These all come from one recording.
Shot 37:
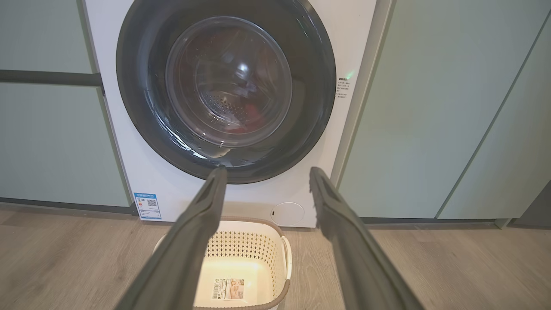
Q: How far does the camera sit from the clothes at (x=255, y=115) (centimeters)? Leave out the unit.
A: 55
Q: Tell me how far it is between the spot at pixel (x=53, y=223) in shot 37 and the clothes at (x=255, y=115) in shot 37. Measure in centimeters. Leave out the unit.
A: 81
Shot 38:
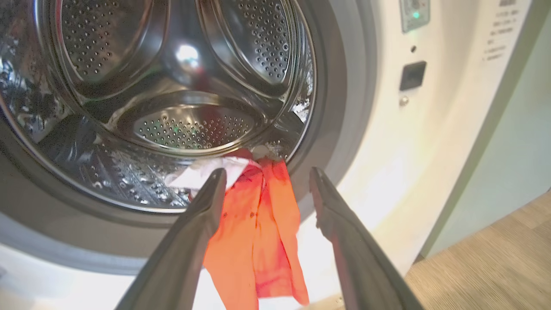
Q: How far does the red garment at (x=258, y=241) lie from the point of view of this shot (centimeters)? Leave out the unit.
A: 22
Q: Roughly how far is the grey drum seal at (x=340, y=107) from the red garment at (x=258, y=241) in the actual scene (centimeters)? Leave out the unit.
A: 16
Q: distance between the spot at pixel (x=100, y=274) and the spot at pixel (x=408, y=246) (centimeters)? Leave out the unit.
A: 41
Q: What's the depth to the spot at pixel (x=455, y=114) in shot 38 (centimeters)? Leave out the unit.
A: 19
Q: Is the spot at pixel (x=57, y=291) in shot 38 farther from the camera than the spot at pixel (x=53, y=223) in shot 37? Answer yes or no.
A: no
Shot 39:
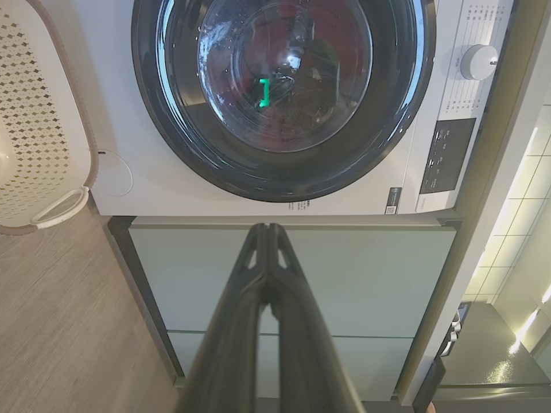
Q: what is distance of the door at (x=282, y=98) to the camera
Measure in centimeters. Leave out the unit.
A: 52
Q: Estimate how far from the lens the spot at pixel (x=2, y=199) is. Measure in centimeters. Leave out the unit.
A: 42
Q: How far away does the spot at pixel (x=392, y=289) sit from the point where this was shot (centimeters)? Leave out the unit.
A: 75
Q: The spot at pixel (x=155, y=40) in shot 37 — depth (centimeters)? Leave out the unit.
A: 44
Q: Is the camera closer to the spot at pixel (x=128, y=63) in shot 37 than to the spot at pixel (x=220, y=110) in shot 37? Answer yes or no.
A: yes
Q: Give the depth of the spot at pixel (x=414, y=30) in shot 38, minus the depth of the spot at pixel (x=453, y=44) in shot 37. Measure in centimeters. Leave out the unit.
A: -33
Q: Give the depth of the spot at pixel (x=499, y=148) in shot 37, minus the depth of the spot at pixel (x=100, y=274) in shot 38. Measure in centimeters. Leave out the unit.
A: 43
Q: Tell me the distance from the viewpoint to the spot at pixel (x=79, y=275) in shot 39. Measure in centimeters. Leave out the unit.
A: 65
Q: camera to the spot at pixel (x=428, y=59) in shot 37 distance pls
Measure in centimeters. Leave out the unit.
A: 50
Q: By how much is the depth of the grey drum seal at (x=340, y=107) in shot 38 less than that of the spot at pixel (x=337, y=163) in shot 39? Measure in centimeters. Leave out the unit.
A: 36
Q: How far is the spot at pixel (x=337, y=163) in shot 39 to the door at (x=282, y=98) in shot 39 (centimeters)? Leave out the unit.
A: 16
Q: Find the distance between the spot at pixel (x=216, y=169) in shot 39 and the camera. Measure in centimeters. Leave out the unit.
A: 54
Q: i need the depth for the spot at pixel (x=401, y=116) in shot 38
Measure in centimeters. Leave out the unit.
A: 20
